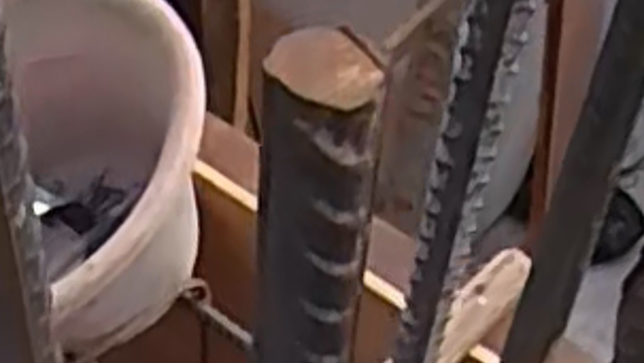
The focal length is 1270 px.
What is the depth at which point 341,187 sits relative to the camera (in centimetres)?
14.1

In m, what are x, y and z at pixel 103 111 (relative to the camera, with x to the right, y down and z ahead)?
(-0.151, -0.048, 0.879)

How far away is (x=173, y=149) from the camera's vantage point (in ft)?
2.38

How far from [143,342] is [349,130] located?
0.78m

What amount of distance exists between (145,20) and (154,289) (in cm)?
17.5

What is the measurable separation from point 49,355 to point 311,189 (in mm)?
121

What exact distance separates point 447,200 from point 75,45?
0.56 metres

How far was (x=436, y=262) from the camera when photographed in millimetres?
333

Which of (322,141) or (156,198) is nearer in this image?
(322,141)

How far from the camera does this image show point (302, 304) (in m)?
0.15

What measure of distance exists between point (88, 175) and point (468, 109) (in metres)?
0.66

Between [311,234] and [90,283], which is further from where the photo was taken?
[90,283]

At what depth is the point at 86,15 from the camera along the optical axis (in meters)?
0.81

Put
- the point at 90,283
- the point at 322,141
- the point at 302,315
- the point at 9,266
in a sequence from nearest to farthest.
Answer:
1. the point at 322,141
2. the point at 302,315
3. the point at 9,266
4. the point at 90,283

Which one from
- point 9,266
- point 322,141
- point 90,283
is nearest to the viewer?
point 322,141

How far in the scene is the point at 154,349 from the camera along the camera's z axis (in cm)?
90.3

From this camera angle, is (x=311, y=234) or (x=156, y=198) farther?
(x=156, y=198)

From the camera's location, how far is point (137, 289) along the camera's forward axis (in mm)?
803

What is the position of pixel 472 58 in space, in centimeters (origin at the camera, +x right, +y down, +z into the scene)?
(3.4, -2.8, 28.6)

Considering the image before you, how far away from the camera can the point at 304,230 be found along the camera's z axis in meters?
0.14

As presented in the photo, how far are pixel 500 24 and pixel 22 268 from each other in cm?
11.6

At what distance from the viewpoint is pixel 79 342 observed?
805 millimetres

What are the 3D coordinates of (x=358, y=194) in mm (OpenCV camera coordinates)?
(4, 1, 143)
